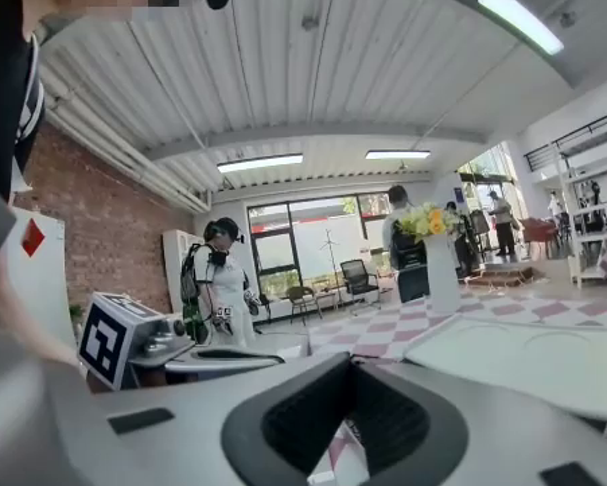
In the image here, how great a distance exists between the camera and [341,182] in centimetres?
448.7

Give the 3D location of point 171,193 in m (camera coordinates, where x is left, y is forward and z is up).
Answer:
(2.207, 3.190, 0.818)

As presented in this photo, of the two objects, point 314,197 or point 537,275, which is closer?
point 537,275

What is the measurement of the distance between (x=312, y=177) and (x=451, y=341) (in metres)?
4.61

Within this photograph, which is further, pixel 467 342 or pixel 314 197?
pixel 314 197

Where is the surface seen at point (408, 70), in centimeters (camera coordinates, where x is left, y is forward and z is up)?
(-106.8, 169.8, 198.5)

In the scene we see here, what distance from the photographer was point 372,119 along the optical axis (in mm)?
2624

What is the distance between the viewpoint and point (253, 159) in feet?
9.26

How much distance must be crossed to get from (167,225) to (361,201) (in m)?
3.92

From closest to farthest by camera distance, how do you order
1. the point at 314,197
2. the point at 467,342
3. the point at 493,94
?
the point at 467,342
the point at 493,94
the point at 314,197

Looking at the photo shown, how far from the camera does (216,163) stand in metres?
3.38

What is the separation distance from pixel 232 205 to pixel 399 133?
363.2cm

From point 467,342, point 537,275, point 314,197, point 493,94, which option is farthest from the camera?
point 314,197

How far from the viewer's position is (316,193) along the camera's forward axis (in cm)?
451.0

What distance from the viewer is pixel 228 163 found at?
2.80m

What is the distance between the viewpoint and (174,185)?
301.7 centimetres

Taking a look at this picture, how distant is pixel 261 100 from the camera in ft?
7.08

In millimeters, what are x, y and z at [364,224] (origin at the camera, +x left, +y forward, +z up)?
(-1362, 4460, 440)

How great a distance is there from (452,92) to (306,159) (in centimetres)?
265.9

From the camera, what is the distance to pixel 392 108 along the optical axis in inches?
93.61

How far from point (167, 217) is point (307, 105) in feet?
9.63

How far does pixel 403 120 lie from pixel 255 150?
7.860 ft

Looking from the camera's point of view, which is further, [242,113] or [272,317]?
[272,317]
